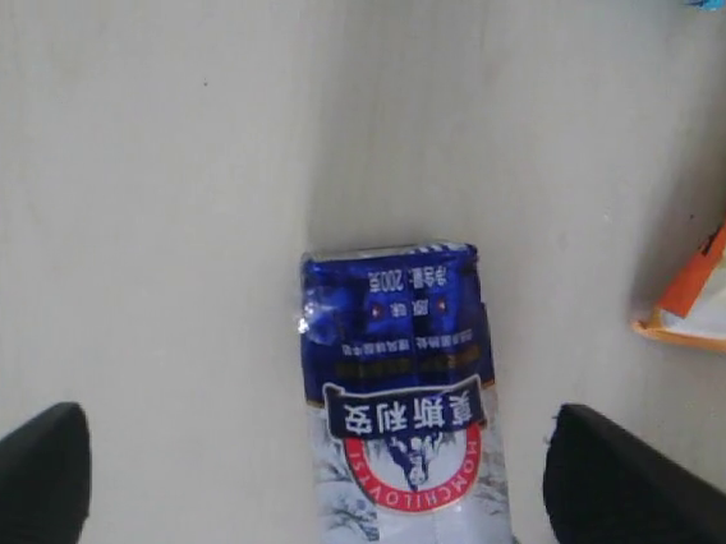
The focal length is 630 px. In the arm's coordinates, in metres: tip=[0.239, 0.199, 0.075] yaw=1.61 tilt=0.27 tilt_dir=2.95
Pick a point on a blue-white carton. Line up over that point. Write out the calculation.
Blue-white carton: at (403, 409)
Spot straight below the gripper: (309, 380)
Offset right in the image ≈ 0.024 m
Offset up in the image ≈ -0.005 m
Image right, in the arm's axes = (cos(yaw), sin(yaw)) = (cos(1.61), sin(1.61)) = (-0.039, 0.999)
Image up, in the arm's axes = (-sin(yaw), cos(yaw)) = (-0.999, -0.039)
Move = offset right × image right + offset up × image up = 0.024 × (-0.039, 0.999) + (-0.005) × (-0.999, -0.039) = (0.004, 0.024) m
New position = tip + move = (0.239, 0.199) + (0.004, 0.024) = (0.243, 0.223) m
Length of the move = √(0.004² + 0.024²) = 0.024 m
Already lined up (within 0.02 m)? 0.024 ≥ 0.02, so no
